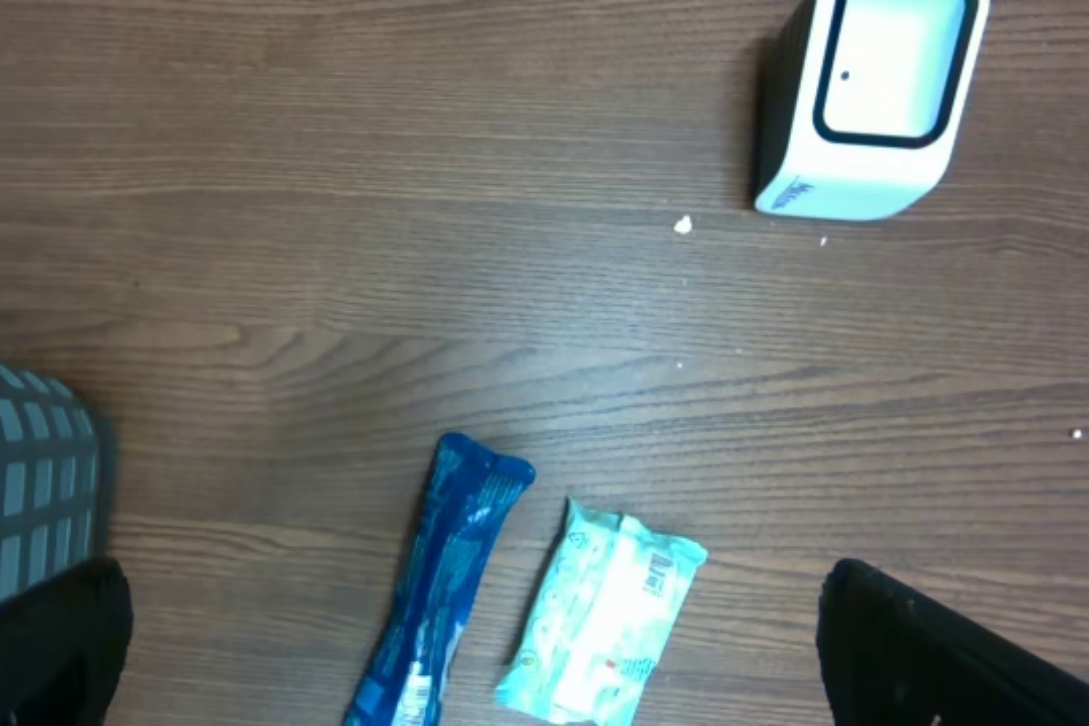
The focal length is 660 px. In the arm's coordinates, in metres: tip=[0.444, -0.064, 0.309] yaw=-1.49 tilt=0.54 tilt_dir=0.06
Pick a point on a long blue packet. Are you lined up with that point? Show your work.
Long blue packet: at (482, 480)
Going straight down, the gripper lands at: (456, 464)
Error right in the image ≈ 0.015 m
Error up in the image ≈ -0.008 m
Image right, in the arm's axes = (cos(yaw), sin(yaw)) = (cos(-1.49), sin(-1.49)) = (0.081, -0.997)
Image up, in the arm's axes = (-sin(yaw), cos(yaw)) = (0.997, 0.081)
Move = error right * image right + error up * image up = 0.015 * (0.081, -0.997) + (-0.008) * (0.997, 0.081) = (-0.007, -0.016) m
Target = tip + move = (0.444, -0.064) + (-0.007, -0.016) = (0.437, -0.080) m
Distance to move = sqrt((-0.007)^2 + (-0.016)^2) = 0.017 m
Lined up (within 0.02 m)? 0.017 < 0.02, so yes
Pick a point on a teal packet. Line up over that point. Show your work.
Teal packet: at (620, 573)
Going straight down, the gripper lands at: (456, 464)
Error right in the image ≈ 0.093 m
Error up in the image ≈ -0.060 m
Image right, in the arm's axes = (cos(yaw), sin(yaw)) = (cos(-1.49), sin(-1.49)) = (0.081, -0.997)
Image up, in the arm's axes = (-sin(yaw), cos(yaw)) = (0.997, 0.081)
Move = error right * image right + error up * image up = 0.093 * (0.081, -0.997) + (-0.060) * (0.997, 0.081) = (-0.052, -0.098) m
Target = tip + move = (0.444, -0.064) + (-0.052, -0.098) = (0.392, -0.162) m
Distance to move = sqrt((-0.052)^2 + (-0.098)^2) = 0.111 m
Lined up before moving (within 0.02 m)? 0.111 >= 0.02, so no
